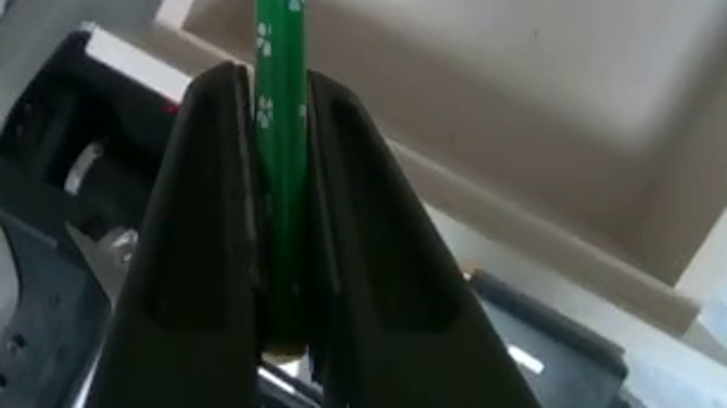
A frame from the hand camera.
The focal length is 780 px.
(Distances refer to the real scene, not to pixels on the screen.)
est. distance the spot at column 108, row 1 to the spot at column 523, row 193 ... 452 mm
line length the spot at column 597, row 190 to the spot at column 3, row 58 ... 590 mm
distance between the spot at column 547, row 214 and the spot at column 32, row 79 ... 533 mm
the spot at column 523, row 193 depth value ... 618 mm
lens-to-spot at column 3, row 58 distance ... 772 mm
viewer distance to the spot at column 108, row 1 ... 762 mm
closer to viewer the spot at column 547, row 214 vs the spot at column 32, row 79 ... the spot at column 547, row 214
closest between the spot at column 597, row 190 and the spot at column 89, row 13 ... the spot at column 597, row 190
